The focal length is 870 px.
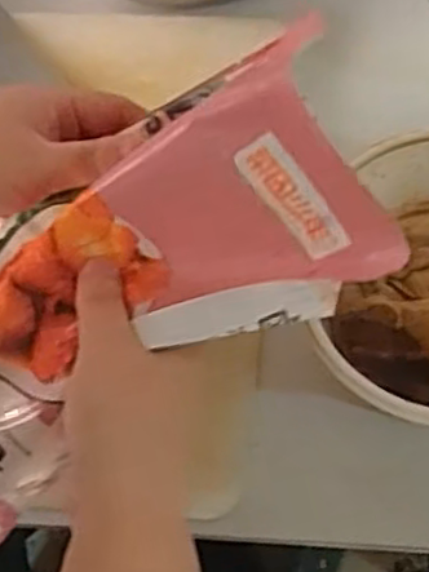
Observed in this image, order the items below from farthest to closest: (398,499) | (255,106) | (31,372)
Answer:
(398,499)
(31,372)
(255,106)

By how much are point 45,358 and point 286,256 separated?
4.88 inches

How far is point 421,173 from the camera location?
512mm

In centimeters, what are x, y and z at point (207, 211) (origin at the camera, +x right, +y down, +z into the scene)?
(-0.2, -3.1, 37.1)

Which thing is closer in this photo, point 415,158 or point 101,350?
point 101,350

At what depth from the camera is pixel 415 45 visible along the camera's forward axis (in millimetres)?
591

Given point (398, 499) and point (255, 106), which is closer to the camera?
point (255, 106)

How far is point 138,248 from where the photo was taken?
1.312 feet

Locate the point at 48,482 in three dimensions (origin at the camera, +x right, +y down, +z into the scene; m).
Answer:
(-0.077, 0.093, 0.427)

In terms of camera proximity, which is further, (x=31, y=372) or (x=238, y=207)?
(x=31, y=372)

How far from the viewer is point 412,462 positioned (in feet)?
1.64

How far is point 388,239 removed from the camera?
1.136 feet

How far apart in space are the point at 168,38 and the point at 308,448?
29.8 cm

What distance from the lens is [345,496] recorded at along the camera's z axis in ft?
1.62

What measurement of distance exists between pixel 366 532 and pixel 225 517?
7.9 cm

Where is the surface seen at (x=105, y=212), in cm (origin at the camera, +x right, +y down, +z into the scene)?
(-4.5, -3.1, 38.4)

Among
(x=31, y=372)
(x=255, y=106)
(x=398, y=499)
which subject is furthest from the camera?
(x=398, y=499)

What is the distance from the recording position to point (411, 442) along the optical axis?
506 millimetres

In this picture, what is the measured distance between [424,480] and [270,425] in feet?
0.31

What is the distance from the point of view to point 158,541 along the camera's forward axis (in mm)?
337

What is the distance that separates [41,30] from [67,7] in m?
0.02

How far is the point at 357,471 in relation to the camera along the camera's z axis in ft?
1.64

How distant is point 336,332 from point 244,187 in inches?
5.77
